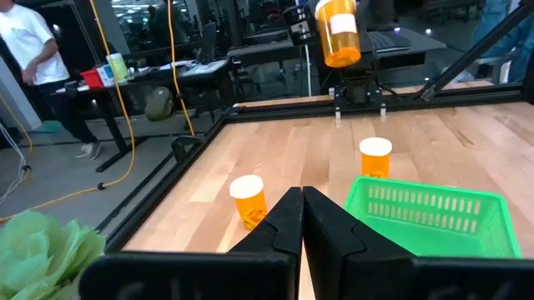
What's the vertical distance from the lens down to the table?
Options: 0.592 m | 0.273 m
0.273 m
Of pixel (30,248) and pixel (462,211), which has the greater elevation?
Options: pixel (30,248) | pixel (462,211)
pixel (30,248)
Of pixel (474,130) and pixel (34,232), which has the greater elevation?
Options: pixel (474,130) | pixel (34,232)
pixel (34,232)
